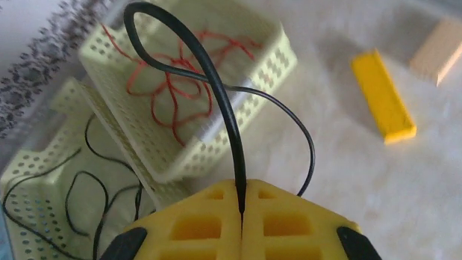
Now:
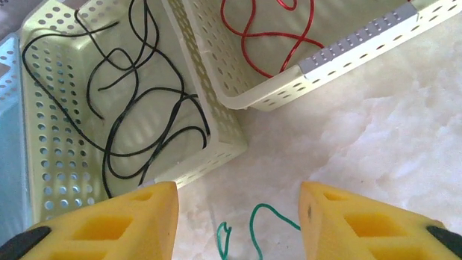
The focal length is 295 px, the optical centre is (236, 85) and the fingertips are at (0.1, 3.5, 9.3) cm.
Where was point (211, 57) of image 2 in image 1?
[145, 151]
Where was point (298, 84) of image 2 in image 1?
[204, 147]
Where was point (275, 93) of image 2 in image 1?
[190, 159]
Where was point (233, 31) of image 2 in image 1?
[164, 125]
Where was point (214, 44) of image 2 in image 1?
[148, 141]
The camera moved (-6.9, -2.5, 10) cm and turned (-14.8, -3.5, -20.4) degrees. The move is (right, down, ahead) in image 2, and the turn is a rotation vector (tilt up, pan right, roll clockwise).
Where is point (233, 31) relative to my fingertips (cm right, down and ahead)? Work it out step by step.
In image 1: (164, 125)
Lens distortion: small
Corrected for the turn = (164, 125) rotated by (14.8, 3.5, 20.4) degrees = (186, 26)
Parallax in x = 186 - 233 = -47 px
Pixels from centre = 186 - 236 = -50 px
Depth = (focal length * move right - pixels from centre * move ahead) / parallax = (295 * (-6.9) - (-50) * 10) / (-47) = (-2035.5 - (-500)) / (-47) = -1535.5 / (-47) = 32.7 cm
Right of the camera = (x - centre x) * depth / focal length = (233 - 236) * 32.7 / 295 = -0.3 cm
Down from the camera = (y - centre y) * depth / focal length = (31 - 85) * 32.7 / 295 = -6.0 cm
From the fingertips = (right, down, depth) - fingertips = (-0.3, -6.0, 32.7) - (0.1, 3.5, 9.3) = (-0.4, -9.5, 23.4) cm
Would closing now pinch that exact spot? no
